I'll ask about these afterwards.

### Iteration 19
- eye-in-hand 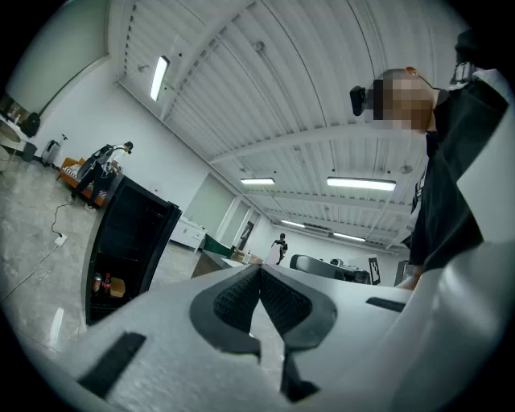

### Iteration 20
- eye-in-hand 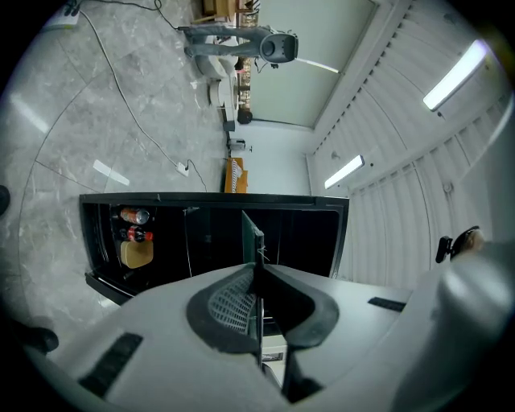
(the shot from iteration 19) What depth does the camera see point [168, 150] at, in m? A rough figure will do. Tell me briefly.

Looking through the camera, point [168, 150] is about 2.8 m away.

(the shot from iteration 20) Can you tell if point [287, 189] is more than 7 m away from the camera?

no

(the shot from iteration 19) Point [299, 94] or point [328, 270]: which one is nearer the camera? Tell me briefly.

For point [299, 94] versus point [328, 270], closer to the camera is point [328, 270].

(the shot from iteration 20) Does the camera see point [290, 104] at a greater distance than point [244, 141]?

no

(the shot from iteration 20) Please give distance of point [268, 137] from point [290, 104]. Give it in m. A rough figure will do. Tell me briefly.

A string stretched from point [268, 137] to point [290, 104] would measure 1.1 m.

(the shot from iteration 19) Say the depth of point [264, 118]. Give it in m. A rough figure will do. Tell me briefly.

Along the camera's viewing axis, point [264, 118] is 1.7 m out.

